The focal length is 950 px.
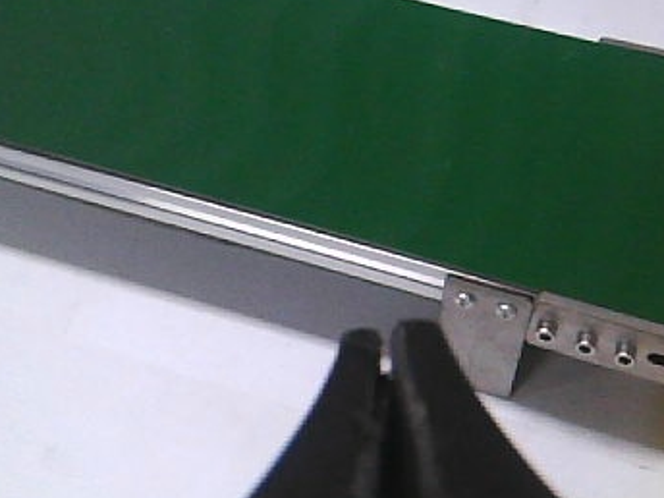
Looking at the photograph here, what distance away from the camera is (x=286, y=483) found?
0.082 meters

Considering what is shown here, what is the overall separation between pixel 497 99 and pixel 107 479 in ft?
0.709

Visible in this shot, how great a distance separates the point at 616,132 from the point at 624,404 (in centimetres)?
11.2

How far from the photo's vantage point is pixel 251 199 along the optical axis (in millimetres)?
366

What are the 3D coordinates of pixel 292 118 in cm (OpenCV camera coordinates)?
(-1.7, -5.4, 39.4)

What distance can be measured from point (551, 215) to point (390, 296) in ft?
0.302

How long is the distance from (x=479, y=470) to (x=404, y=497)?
1.2cm

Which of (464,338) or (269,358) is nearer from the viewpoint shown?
(464,338)

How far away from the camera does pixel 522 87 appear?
1.333ft

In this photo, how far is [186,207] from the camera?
370 mm

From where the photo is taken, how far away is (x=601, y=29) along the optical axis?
1.786ft

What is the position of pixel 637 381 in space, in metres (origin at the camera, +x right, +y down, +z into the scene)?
(0.127, 0.055, 0.399)

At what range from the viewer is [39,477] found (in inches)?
14.83

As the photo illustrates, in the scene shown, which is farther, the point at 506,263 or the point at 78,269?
the point at 78,269

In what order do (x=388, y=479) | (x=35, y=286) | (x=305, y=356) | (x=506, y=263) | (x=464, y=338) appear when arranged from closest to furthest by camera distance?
(x=388, y=479) < (x=506, y=263) < (x=464, y=338) < (x=305, y=356) < (x=35, y=286)

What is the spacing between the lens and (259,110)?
15.61 inches

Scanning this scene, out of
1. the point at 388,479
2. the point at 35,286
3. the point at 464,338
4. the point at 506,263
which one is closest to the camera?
the point at 388,479

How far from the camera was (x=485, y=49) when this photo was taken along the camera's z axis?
0.422m

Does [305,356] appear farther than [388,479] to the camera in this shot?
Yes

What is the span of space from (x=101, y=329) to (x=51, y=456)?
57mm

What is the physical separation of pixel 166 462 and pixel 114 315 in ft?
0.241

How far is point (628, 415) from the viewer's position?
0.390 m

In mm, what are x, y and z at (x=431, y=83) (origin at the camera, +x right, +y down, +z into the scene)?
(43, -72, 408)
